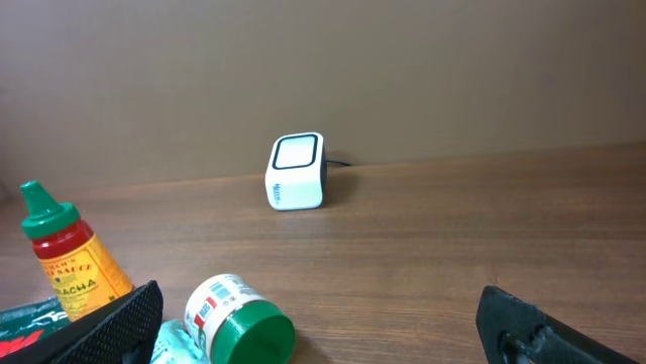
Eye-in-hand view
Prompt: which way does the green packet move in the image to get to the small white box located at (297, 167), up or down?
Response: Up.

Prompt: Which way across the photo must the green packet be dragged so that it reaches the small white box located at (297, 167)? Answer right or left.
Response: Right.

